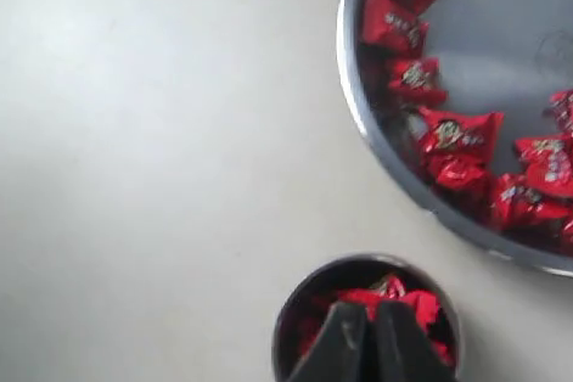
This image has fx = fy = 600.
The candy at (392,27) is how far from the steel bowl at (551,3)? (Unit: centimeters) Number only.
9.0
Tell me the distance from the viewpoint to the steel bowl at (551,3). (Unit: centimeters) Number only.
31.6
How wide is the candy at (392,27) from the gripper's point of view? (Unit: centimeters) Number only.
2.3
